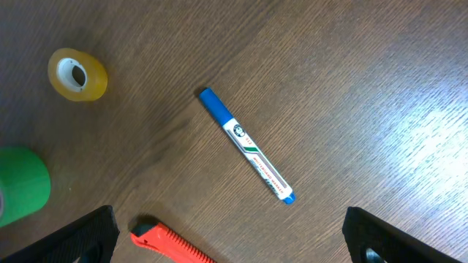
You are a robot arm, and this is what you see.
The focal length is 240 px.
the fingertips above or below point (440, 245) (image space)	above
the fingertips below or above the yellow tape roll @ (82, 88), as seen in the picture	below
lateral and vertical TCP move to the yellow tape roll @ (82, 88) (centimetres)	15.9 to the left and 0.8 up
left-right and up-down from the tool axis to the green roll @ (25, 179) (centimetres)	23.3 to the left and 8.8 down
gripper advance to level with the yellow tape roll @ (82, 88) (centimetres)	17.1
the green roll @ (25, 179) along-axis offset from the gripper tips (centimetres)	14.4
